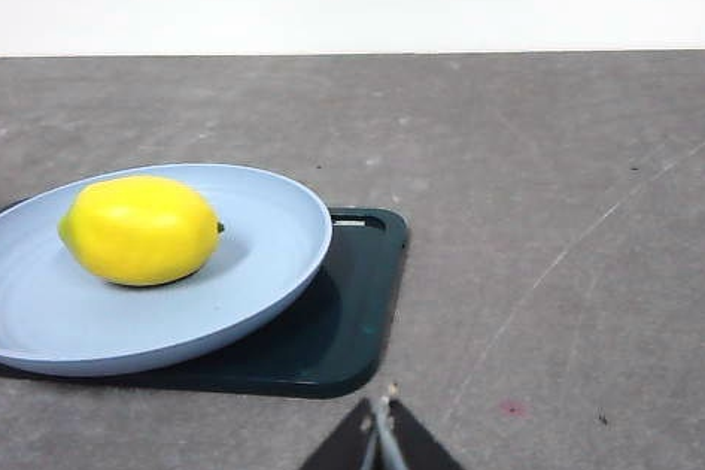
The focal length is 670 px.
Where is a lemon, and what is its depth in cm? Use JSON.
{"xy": [133, 229], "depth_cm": 32.9}
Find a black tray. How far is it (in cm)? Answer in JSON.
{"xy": [322, 348], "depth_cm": 31.8}
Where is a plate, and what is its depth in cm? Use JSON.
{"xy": [11, 294], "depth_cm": 35.1}
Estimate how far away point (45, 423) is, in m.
0.295
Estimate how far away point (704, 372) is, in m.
0.300
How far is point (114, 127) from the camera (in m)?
0.579
